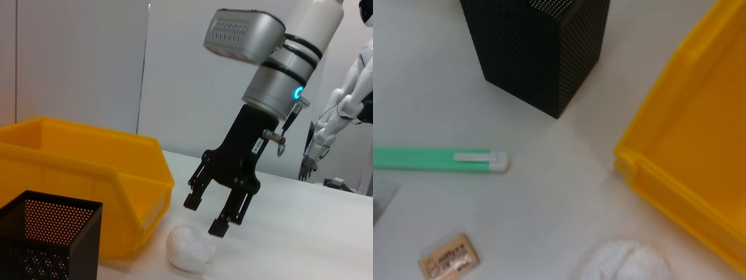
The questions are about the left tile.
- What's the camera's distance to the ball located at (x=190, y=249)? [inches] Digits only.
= 16.5
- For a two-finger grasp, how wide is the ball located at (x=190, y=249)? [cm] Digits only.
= 5.5
